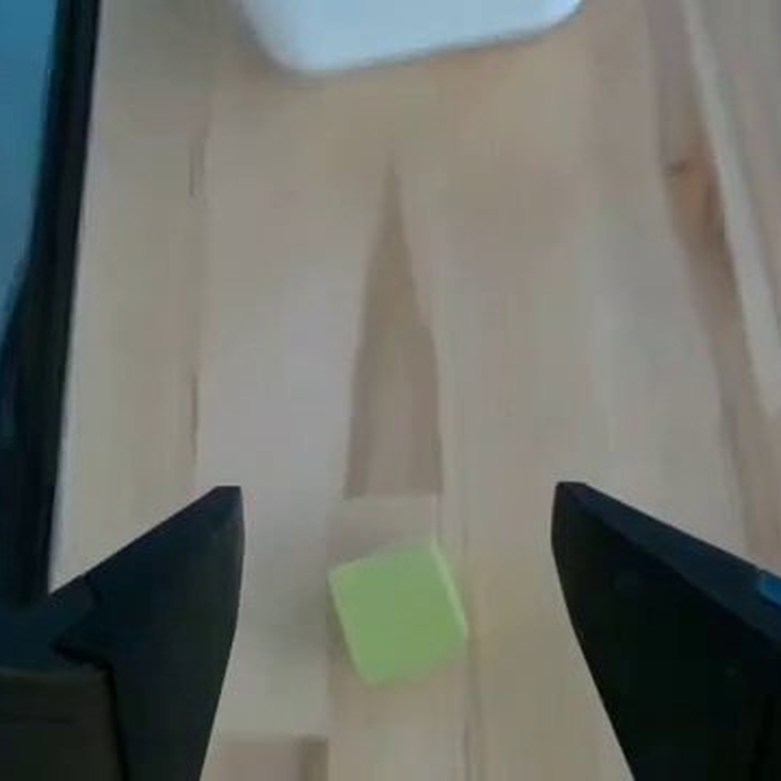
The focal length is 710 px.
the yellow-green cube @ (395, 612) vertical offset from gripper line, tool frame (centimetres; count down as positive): 6
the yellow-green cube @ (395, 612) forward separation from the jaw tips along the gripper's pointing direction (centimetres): 5
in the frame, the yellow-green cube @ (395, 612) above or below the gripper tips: below
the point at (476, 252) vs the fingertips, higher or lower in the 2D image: higher
